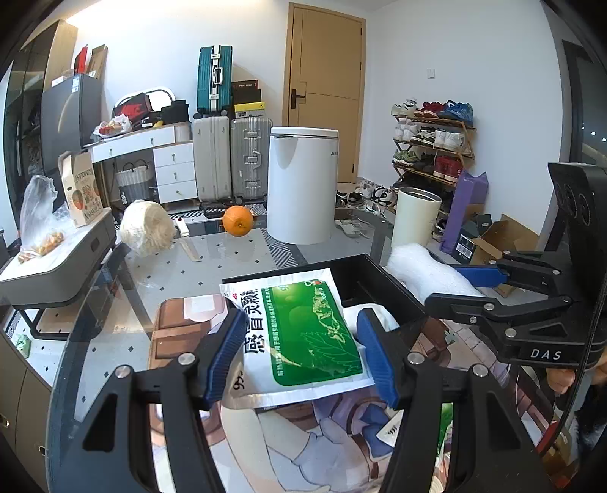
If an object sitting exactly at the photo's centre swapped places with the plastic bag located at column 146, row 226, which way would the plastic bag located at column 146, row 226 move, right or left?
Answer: right
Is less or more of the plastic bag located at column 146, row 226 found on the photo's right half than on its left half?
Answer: less
